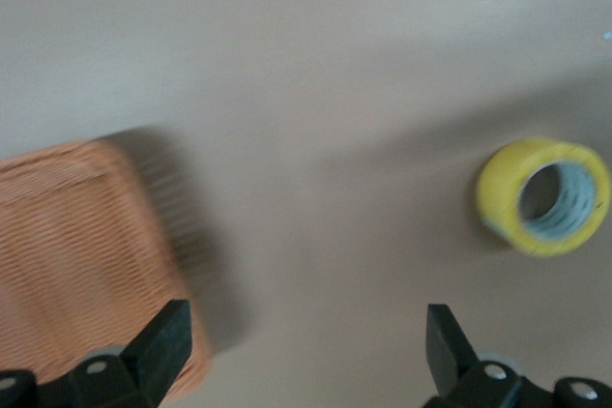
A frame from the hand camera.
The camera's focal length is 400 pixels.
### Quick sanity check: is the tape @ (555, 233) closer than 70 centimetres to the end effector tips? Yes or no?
yes

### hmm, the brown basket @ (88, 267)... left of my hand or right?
left

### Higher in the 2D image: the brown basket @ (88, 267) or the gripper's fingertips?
the brown basket @ (88, 267)

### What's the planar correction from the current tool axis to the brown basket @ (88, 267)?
9.0 inches to the left, 1.9 inches down

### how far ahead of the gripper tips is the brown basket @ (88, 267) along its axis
about 8.6 inches

